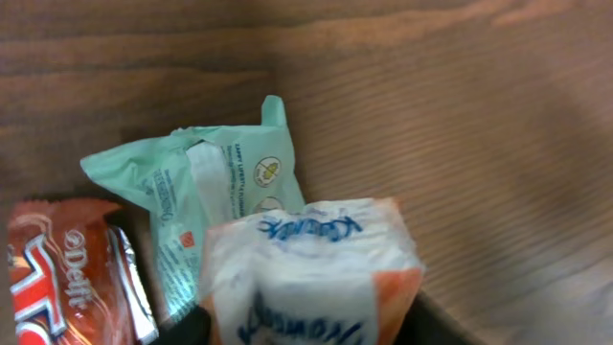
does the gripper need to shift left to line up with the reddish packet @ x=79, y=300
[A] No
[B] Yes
B
